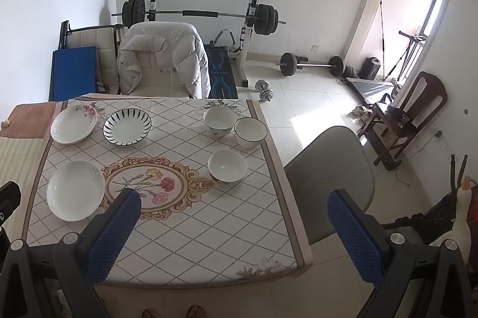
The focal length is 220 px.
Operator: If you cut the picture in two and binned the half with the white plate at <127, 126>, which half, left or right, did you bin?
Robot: Left
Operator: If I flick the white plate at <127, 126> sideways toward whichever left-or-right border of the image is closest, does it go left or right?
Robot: Left
